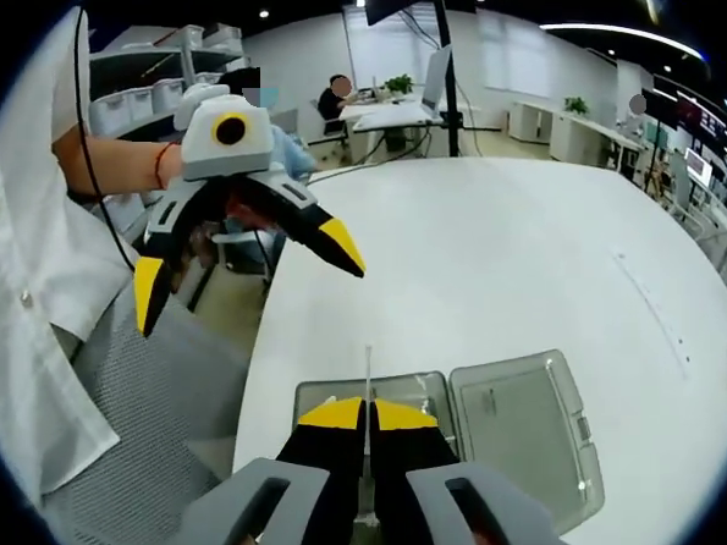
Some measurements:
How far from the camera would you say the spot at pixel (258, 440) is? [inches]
7.5 in.
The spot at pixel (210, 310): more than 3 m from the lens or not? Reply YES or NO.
NO.
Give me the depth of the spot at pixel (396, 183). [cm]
55.2 cm.
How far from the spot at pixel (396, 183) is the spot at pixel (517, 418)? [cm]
50.9 cm.
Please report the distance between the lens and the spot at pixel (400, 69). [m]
3.511 m.
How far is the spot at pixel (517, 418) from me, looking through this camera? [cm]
15.2 cm.
